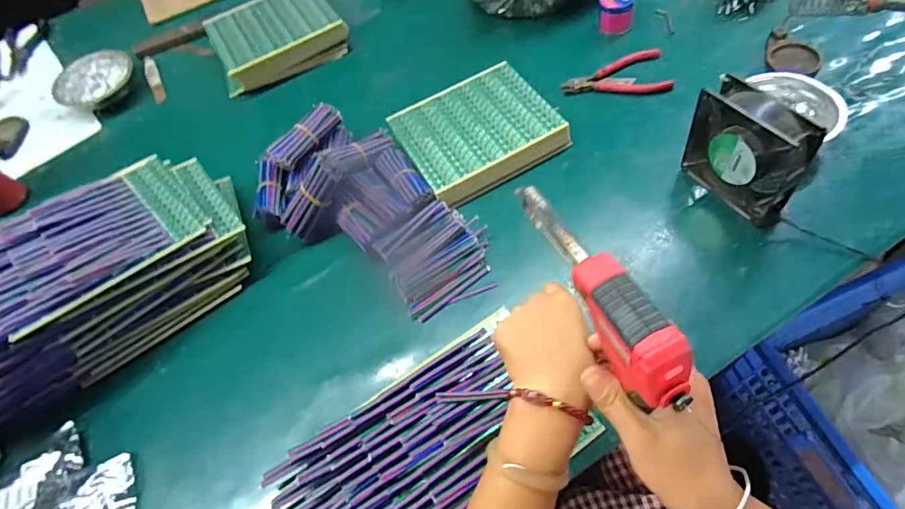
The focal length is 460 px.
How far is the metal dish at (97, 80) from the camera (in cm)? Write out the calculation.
Opposite edges: (58, 103), (131, 57)
Physical size ~ 14.4 cm
Size in pixels = sqrt((131 - 58)**2 + (103 - 57)**2) = 86 px
Distance = focal length * physical size / size in pixels = 460 * 14.4 / 86 = 77.0 cm
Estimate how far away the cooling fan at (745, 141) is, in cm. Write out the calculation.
Opposite edges: (696, 102), (809, 171)
Physical size ~ 14.3 cm
Size in pixels = sqrt((809 - 696)**2 + (171 - 102)**2) = 132 px
Distance = focal length * physical size / size in pixels = 460 * 14.3 / 132 = 49.8 cm
